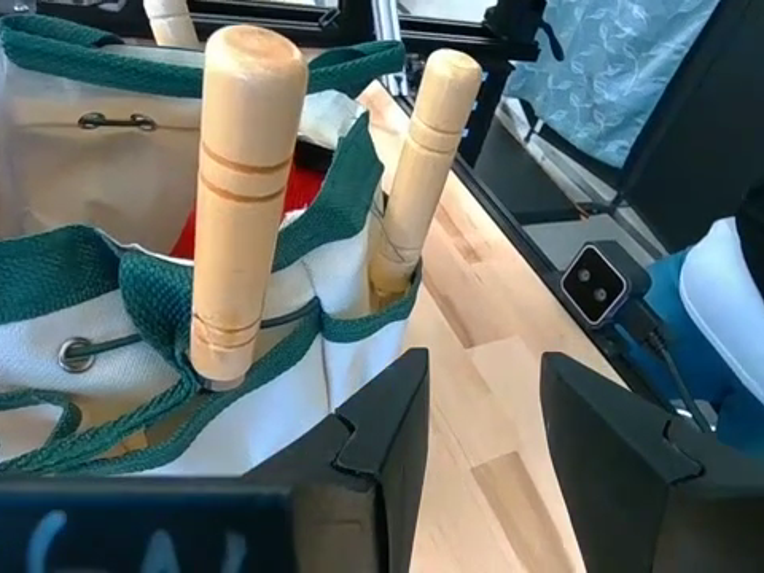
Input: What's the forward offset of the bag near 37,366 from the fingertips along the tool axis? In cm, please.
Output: 2.2 cm.
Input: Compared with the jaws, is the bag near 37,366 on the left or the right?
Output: Left.
